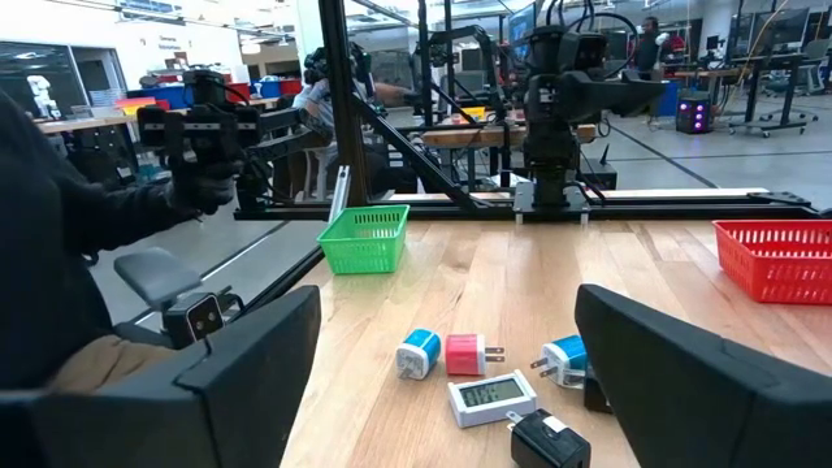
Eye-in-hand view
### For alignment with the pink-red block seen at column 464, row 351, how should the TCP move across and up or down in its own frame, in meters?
0.033 meters to the right; 0.173 meters down

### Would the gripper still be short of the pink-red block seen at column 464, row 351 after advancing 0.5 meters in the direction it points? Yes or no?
no

